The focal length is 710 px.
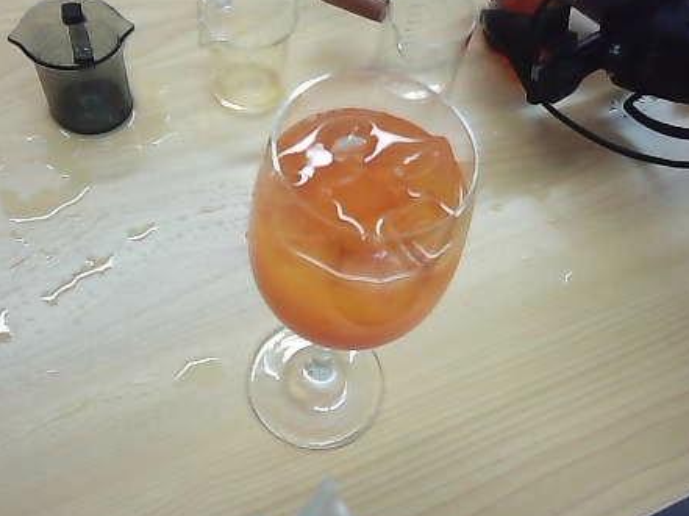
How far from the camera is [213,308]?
39.9 cm

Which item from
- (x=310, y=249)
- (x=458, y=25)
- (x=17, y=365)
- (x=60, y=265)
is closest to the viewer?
(x=310, y=249)

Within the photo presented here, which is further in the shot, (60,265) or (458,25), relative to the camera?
(458,25)

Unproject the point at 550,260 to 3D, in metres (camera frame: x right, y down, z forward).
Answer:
(0.128, 0.002, 0.443)

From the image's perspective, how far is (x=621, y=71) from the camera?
1.515 ft

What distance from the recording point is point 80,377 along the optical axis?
37.0cm

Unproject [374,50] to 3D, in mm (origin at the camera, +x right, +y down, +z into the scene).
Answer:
(21, -149, 517)

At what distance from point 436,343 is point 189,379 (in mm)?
140

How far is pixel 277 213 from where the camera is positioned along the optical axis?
0.22 meters

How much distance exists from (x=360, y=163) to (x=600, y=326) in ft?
0.82

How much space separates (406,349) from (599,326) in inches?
4.65

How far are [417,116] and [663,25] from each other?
0.862ft

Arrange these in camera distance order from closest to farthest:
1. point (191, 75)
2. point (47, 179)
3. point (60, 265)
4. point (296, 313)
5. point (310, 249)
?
point (310, 249), point (296, 313), point (60, 265), point (47, 179), point (191, 75)

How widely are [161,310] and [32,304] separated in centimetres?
7.0

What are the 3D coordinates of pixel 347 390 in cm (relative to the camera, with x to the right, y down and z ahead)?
(0.2, 7.2, 38.3)

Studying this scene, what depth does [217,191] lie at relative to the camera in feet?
1.44

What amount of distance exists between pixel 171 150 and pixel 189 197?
3.8 centimetres

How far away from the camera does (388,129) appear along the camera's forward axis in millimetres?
242

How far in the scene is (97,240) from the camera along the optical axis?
412mm

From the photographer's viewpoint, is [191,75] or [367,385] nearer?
[367,385]

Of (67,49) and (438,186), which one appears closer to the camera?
(438,186)

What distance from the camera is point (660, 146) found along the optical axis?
0.50 m

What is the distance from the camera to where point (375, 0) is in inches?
18.76
